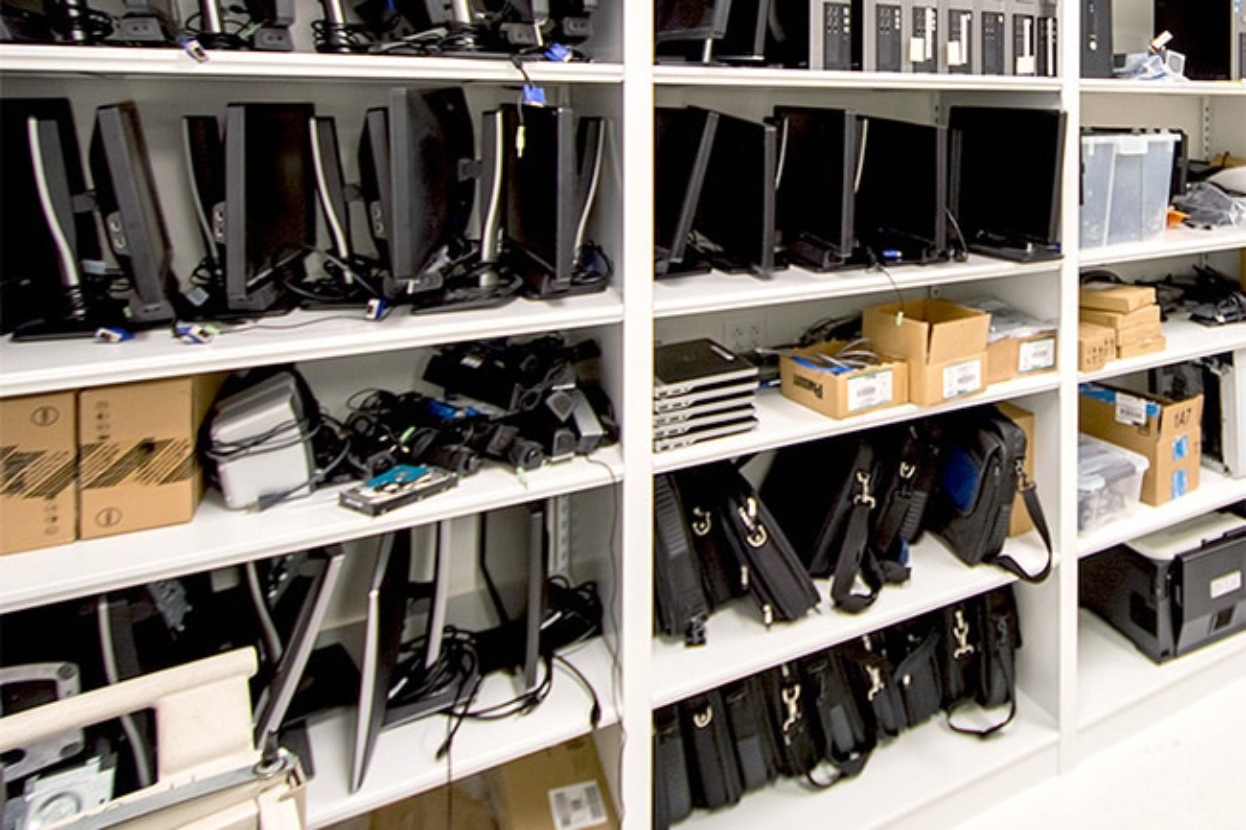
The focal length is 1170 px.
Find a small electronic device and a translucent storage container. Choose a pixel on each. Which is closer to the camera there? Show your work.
Small electronic device: at (263, 443), depth ≈ 201.5 cm
Translucent storage container: at (1124, 186), depth ≈ 274.4 cm
Compare the depths: 201.5 < 274.4
Answer: small electronic device
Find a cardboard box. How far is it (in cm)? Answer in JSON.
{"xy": [140, 453], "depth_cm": 193.1}
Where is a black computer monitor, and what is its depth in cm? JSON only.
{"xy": [131, 211], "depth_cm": 187.8}
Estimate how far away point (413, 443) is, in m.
2.173
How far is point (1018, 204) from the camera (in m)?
2.601
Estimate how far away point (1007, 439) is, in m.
2.610
